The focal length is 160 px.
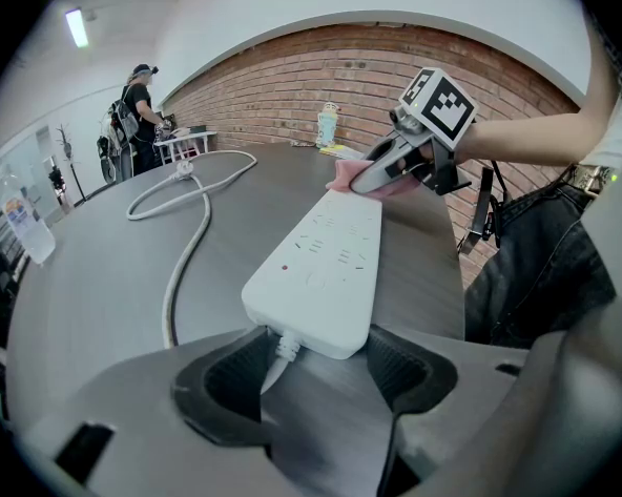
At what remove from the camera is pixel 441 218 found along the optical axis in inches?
11.50

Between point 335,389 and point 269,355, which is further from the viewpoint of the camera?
point 269,355

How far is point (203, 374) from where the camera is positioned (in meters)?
0.037

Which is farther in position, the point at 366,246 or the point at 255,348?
the point at 366,246

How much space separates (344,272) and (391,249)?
0.107 m

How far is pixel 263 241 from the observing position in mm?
177

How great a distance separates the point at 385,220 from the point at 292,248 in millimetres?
184

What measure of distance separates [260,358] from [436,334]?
0.146 m

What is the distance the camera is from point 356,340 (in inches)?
3.22

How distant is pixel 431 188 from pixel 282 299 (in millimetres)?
255

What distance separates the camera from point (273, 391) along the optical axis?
79 millimetres

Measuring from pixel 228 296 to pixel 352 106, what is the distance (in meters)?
0.930

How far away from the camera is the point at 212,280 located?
132 millimetres

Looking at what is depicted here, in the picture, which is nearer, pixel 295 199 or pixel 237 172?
pixel 295 199

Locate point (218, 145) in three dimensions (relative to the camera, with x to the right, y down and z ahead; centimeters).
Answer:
(-102.2, -112.3, 142.8)

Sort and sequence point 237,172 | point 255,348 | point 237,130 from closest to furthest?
1. point 255,348
2. point 237,172
3. point 237,130

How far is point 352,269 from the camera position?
0.398ft

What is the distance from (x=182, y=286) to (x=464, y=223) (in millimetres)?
942

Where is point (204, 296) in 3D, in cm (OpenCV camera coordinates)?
(-9.1, 4.1, 11.9)

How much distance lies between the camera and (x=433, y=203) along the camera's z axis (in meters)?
0.355

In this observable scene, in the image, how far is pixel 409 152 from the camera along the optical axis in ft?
0.515

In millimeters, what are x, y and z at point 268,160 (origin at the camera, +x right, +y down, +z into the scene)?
(-132, -271, 446)

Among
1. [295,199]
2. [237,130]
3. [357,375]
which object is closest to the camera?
[357,375]
